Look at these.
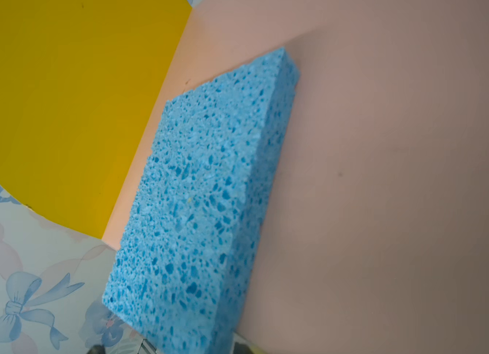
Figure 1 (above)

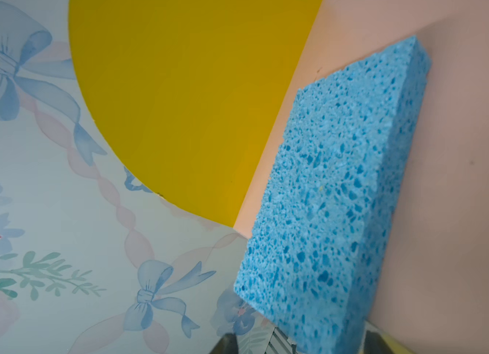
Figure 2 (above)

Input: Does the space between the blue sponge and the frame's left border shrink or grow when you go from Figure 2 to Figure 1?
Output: Shrink
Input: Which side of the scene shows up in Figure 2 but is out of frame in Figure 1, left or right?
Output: Left
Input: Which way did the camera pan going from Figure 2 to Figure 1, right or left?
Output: Right
